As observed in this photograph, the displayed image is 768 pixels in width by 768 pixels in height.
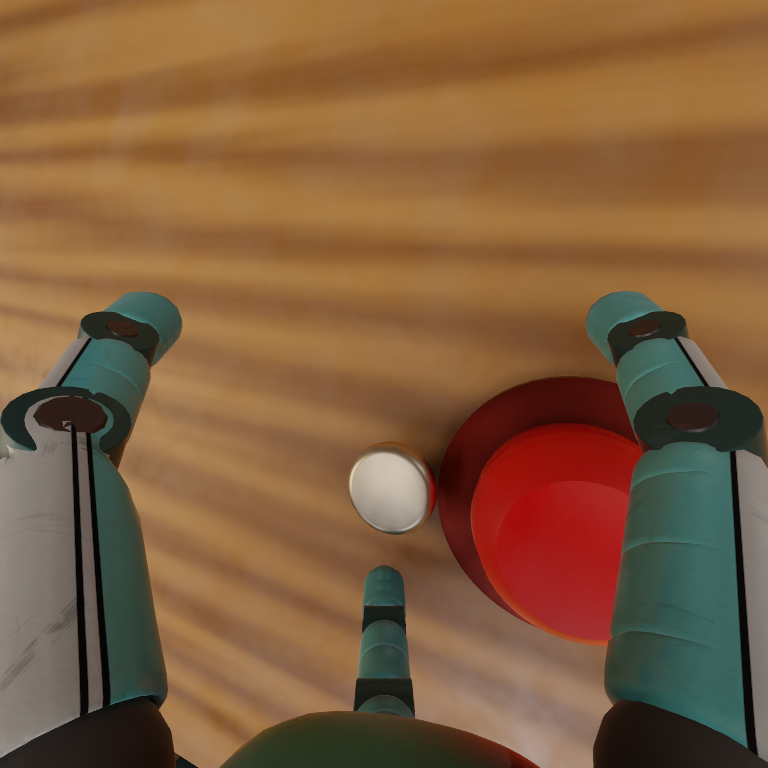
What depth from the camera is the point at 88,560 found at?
0.051 m

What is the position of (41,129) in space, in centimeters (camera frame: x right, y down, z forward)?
(-24.9, -18.5, 27.2)

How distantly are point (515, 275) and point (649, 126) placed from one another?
2.79 inches

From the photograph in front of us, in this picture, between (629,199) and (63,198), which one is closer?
(629,199)

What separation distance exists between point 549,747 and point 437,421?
16.3 cm

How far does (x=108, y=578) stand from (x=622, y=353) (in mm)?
112

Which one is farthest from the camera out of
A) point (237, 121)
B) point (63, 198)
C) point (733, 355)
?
point (63, 198)

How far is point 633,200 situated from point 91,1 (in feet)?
1.155

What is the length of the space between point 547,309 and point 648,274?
3.8 cm

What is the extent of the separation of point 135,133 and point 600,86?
10.42 inches

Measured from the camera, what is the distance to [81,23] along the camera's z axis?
24.9cm

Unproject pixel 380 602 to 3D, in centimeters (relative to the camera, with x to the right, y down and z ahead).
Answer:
(-0.1, 9.2, 15.8)

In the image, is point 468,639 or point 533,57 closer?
point 533,57

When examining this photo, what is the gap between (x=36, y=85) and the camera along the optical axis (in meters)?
0.270

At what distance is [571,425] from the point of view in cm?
14.5

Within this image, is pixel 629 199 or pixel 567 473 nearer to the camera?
pixel 567 473

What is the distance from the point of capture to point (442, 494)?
0.571ft

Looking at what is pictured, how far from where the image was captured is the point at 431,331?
18.2 cm

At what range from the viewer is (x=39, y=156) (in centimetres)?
27.5

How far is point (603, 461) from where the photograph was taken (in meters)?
0.121

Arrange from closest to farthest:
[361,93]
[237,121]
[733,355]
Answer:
1. [733,355]
2. [361,93]
3. [237,121]

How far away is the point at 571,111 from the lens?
0.503 ft

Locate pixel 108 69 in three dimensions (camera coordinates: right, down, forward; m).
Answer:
(-0.179, -0.204, 0.244)
